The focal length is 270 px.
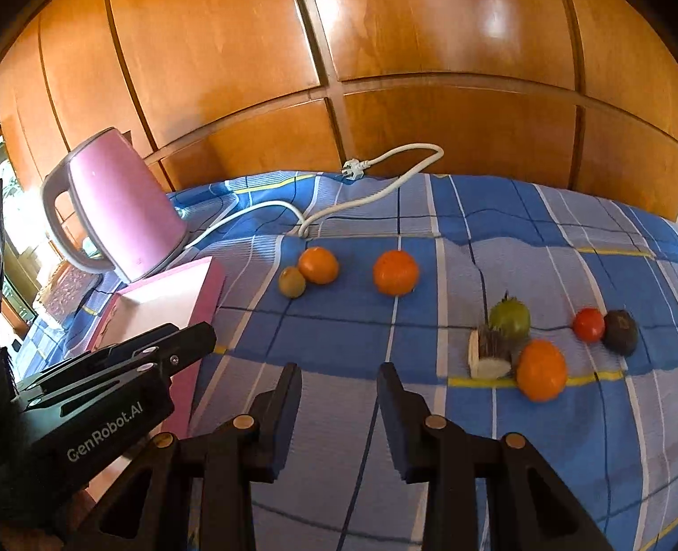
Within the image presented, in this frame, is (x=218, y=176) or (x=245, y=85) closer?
(x=245, y=85)

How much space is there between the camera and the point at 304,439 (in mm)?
152

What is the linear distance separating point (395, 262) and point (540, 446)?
0.18 metres

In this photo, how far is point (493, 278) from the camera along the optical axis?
0.22 metres

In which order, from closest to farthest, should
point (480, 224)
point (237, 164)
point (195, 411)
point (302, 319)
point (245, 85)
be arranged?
point (195, 411) → point (302, 319) → point (480, 224) → point (245, 85) → point (237, 164)

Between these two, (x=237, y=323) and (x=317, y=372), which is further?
(x=237, y=323)

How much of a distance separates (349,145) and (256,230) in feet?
0.64

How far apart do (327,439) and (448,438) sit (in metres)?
0.11

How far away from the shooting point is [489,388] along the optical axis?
0.15 meters

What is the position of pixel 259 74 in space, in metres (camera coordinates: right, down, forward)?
(-0.120, -0.311, 0.324)

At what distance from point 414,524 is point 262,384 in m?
0.14

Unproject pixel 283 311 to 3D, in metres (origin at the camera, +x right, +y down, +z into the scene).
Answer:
(-0.050, 0.032, 0.242)

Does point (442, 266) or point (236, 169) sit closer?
point (442, 266)

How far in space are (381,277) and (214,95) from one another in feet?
1.35

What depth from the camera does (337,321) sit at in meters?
0.22

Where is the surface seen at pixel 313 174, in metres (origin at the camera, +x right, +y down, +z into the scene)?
(-0.039, -0.159, 0.409)

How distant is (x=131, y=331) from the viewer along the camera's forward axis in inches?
10.39

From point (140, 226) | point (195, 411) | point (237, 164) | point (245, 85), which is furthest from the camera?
point (237, 164)

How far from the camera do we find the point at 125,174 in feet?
0.90

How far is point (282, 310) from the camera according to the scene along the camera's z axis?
243 mm

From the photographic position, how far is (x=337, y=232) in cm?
31.3

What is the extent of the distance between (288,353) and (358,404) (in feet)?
0.23

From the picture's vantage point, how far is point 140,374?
6.7 cm
